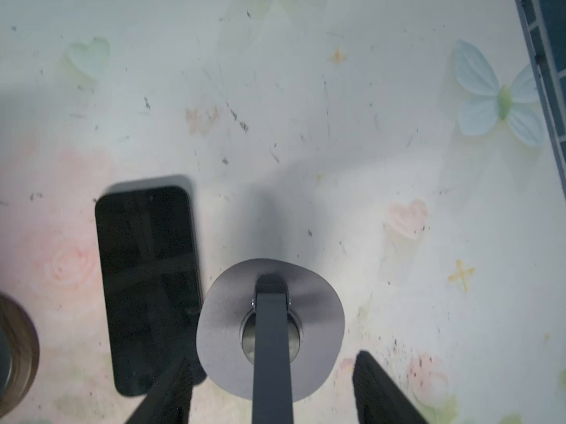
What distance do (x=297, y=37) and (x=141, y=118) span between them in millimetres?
152

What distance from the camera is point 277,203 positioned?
0.23 m

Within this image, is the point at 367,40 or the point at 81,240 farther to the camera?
the point at 367,40

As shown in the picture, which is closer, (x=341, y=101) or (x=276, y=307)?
(x=276, y=307)

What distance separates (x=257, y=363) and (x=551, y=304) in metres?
0.30

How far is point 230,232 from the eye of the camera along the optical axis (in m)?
0.22

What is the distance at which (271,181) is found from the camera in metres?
0.23

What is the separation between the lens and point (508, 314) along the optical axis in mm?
254

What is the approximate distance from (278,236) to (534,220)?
24.1 cm

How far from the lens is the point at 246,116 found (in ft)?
0.75

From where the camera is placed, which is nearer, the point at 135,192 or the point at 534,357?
the point at 135,192

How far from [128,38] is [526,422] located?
1.539ft

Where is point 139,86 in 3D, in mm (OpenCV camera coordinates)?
(-121, -98, 215)

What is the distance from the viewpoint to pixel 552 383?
25.6cm

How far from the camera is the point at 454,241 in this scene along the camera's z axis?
249 mm

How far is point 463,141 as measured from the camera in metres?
0.26

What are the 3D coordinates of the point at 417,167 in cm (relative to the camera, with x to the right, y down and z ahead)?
(12.0, -3.7, 24.8)

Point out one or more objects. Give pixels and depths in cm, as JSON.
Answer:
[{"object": "wooden stand", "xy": [25, 336], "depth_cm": 18.7}]
